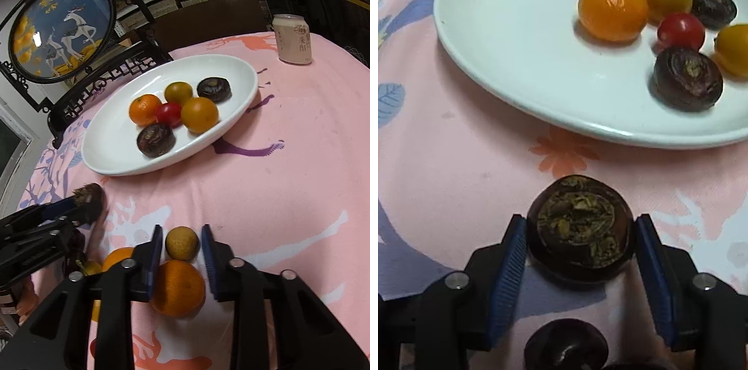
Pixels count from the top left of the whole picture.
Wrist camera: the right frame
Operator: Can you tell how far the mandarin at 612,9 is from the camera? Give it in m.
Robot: 0.172 m
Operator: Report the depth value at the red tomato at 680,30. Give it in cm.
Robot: 17.6 cm
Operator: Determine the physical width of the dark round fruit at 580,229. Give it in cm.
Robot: 4.1 cm
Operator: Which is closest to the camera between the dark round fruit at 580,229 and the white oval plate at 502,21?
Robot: the dark round fruit
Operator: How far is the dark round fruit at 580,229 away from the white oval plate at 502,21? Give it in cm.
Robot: 15.2 cm
